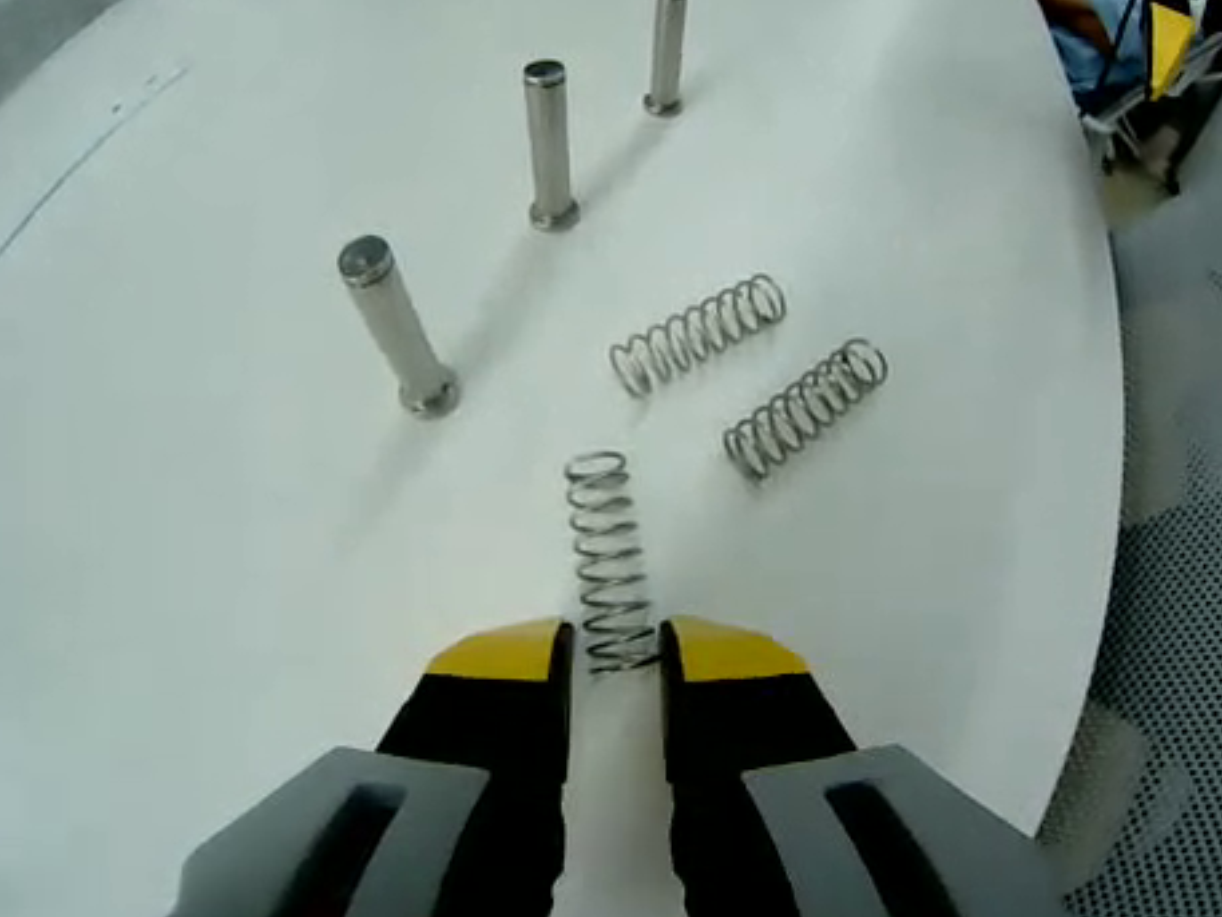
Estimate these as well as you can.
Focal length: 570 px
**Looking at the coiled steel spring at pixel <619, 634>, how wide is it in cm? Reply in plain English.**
From the image, the width of the coiled steel spring at pixel <619, 634> is estimated at 1.6 cm.

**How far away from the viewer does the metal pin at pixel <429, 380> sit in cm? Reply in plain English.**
Seen from the camera, the metal pin at pixel <429, 380> lies at a depth of 14.3 cm.

